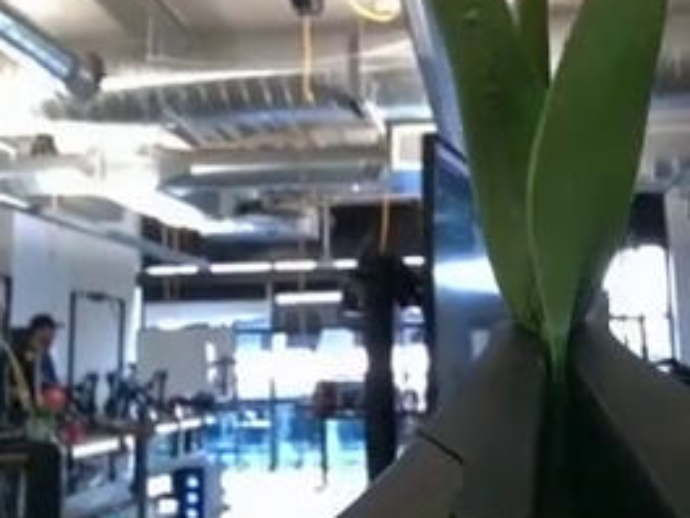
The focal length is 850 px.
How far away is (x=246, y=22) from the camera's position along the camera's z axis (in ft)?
14.520

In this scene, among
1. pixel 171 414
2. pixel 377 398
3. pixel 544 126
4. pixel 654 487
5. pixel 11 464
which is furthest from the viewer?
pixel 171 414

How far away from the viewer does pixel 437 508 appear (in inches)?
2.46

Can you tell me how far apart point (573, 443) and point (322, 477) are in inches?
208.66

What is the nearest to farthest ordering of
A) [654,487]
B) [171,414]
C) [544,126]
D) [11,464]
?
[654,487] < [544,126] < [11,464] < [171,414]

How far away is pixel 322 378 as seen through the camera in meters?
5.394

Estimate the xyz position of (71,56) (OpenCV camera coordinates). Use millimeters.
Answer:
(-1338, -1012, 4422)

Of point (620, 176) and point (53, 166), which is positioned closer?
point (620, 176)

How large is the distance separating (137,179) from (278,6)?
72.86 inches

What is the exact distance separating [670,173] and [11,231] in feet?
13.906

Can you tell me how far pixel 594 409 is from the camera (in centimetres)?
8.1

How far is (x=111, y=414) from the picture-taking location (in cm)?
535.6

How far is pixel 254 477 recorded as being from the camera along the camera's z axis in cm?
530.8

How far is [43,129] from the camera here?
15.908ft

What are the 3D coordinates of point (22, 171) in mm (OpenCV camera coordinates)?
(-1949, -542, 5514)

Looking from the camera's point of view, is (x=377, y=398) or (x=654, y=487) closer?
(x=654, y=487)

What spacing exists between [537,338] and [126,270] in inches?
226.95

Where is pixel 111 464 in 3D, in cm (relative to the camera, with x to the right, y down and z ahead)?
(-128.4, 114.8, 502.0)

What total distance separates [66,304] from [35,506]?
2.461m

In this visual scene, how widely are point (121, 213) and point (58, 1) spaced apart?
1790mm

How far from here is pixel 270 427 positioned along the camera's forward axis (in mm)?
5371

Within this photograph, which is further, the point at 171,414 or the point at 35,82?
the point at 171,414

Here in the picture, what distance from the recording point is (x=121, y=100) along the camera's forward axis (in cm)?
464.9
